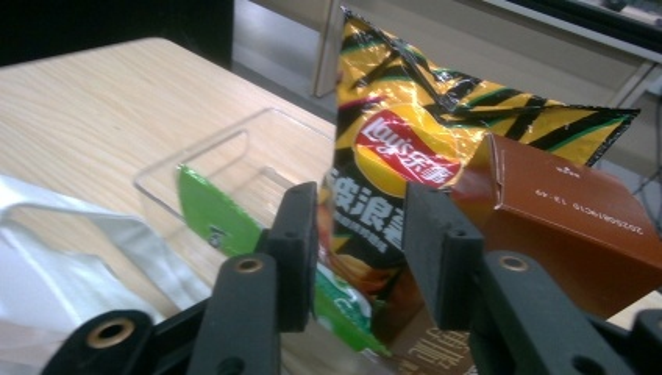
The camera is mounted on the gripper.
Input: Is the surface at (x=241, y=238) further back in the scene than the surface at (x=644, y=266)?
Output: Yes
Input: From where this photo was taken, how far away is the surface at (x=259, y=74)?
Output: Roughly 188.7 centimeters
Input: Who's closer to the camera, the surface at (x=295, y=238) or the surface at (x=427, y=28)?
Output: The surface at (x=295, y=238)
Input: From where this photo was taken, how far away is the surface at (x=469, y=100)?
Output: Roughly 19.7 centimeters
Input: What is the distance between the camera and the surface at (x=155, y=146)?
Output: Roughly 37.5 centimeters
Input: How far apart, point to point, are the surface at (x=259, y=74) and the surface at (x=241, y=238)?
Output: Roughly 188.9 centimeters
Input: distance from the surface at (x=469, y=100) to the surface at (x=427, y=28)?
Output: Roughly 136.2 centimeters
